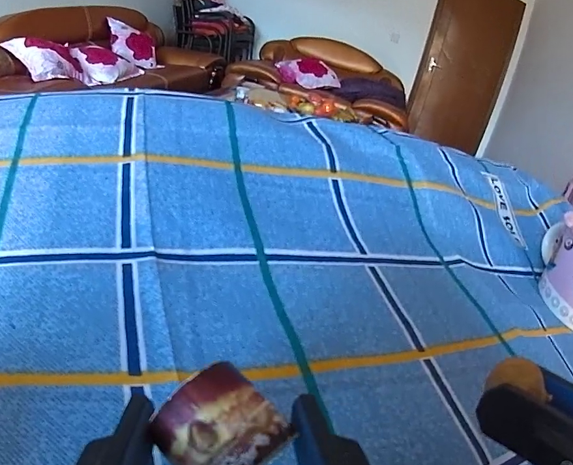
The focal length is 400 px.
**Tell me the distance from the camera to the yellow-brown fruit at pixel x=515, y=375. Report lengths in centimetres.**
roughly 11.6 cm

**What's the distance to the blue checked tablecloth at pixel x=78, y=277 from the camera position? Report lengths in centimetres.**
roughly 18.3 cm

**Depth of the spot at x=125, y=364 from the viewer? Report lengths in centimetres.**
roughly 15.2 cm

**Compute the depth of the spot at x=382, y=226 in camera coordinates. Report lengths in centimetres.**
roughly 30.7 cm

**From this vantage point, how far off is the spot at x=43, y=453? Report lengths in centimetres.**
roughly 10.6 cm

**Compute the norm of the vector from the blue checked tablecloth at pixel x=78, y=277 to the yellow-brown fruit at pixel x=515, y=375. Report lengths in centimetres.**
roughly 20.1 cm

